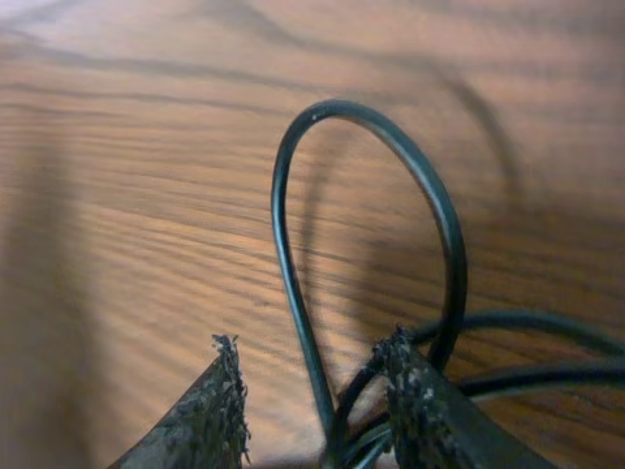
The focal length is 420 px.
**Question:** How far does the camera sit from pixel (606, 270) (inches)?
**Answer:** Approximately 4.2 inches.

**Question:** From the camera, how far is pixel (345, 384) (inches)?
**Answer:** Around 5.2 inches.

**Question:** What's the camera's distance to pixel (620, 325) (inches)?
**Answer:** Maybe 4.1 inches.

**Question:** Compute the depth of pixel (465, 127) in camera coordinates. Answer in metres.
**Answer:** Roughly 0.132 metres from the viewpoint.

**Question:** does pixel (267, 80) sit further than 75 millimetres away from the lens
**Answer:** yes

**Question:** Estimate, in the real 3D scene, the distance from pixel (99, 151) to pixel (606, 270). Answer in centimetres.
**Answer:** About 22.6 centimetres apart.

